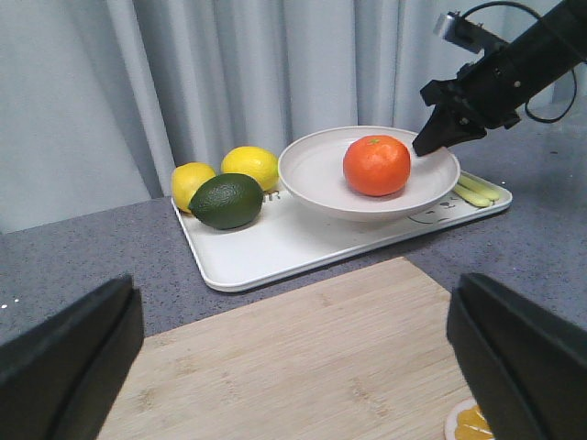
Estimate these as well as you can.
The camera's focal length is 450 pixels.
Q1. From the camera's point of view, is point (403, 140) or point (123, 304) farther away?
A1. point (403, 140)

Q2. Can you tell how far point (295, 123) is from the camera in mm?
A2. 729 millimeters

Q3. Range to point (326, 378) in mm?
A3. 312 millimeters

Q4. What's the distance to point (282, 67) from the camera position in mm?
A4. 679 millimeters

